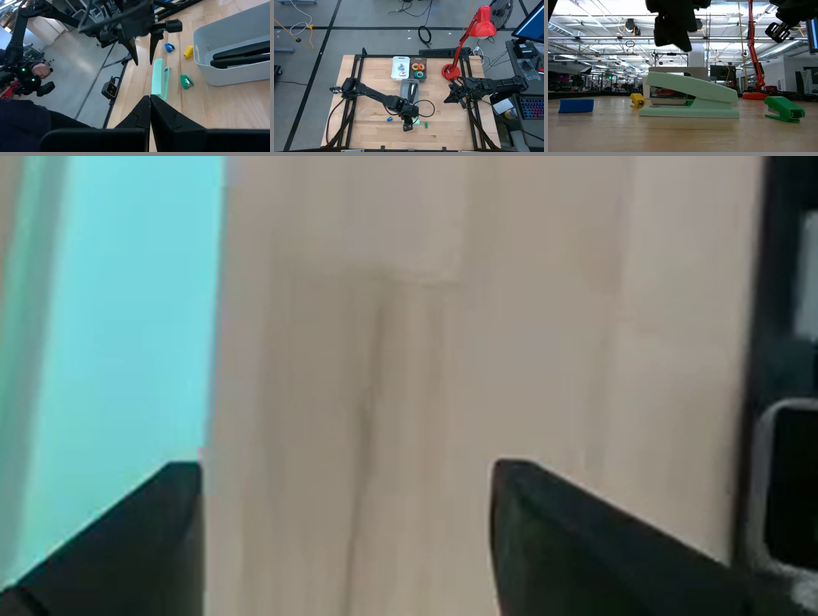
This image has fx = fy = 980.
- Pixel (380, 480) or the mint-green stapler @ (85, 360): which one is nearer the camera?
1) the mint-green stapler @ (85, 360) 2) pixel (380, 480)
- 1
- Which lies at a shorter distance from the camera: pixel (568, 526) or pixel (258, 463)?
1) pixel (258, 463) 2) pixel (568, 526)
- 2
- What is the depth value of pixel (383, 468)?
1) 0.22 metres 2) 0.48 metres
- 1
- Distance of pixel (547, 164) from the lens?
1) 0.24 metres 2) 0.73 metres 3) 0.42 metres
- 1
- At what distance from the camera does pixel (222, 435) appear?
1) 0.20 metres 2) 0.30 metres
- 1
